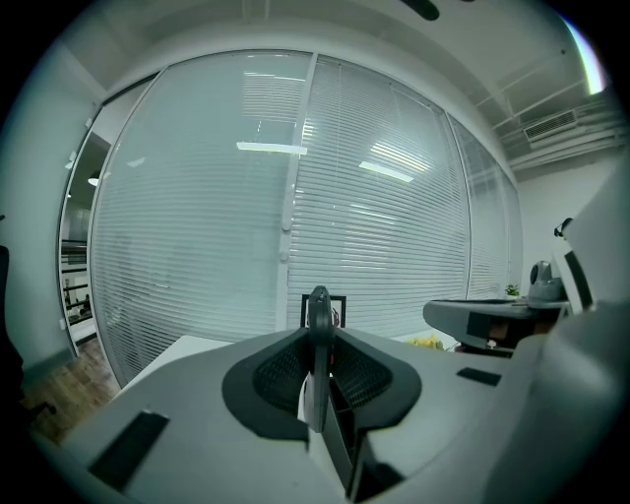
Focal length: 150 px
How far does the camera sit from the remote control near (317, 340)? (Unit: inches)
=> 3.4 in
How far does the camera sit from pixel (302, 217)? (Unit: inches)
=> 19.9 in
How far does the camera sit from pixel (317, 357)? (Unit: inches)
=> 3.3 in
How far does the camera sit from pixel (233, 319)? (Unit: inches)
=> 18.2 in
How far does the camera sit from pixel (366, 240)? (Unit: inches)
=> 21.8 in
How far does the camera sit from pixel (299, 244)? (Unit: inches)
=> 19.9 in
